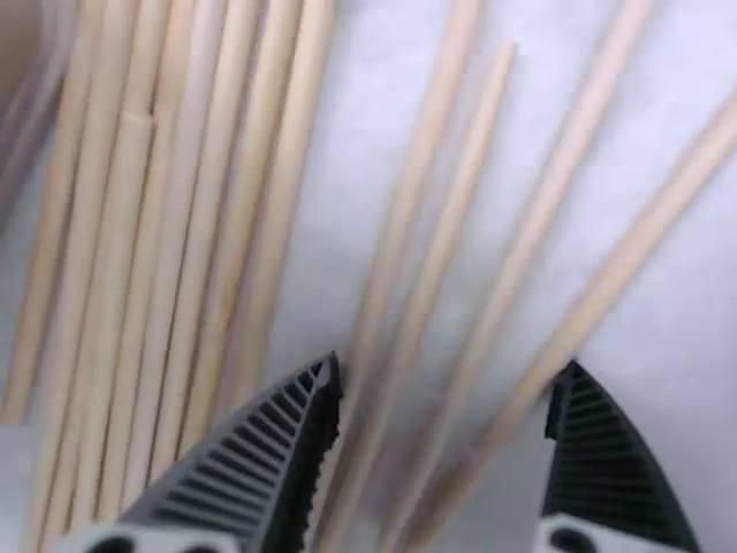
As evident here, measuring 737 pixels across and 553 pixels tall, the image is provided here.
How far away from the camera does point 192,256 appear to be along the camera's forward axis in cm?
12.4

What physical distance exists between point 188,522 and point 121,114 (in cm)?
8.4

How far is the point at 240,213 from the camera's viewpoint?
0.118m

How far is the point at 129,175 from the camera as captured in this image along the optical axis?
11.8 centimetres

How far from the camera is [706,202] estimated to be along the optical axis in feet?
0.357

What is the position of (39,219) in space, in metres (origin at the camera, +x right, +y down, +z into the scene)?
(-0.076, -0.012, 0.126)

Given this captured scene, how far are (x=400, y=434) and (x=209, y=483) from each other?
65 mm

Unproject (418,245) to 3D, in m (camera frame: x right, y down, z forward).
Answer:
(0.014, -0.006, 0.120)

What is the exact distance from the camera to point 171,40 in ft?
0.352

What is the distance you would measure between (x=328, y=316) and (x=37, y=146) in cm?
7.9

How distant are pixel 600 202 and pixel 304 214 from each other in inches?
2.53

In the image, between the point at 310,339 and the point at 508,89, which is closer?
the point at 508,89

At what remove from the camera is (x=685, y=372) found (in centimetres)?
12.3

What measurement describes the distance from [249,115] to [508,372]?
3.37 inches

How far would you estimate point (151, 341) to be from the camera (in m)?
0.134

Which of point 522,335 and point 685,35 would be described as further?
point 522,335

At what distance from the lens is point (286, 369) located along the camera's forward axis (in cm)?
13.6

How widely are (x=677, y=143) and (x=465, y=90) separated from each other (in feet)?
0.145

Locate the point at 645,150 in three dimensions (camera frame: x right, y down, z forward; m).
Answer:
(0.059, -0.024, 0.107)

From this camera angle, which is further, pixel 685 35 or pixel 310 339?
pixel 310 339

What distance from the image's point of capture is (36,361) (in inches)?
5.55
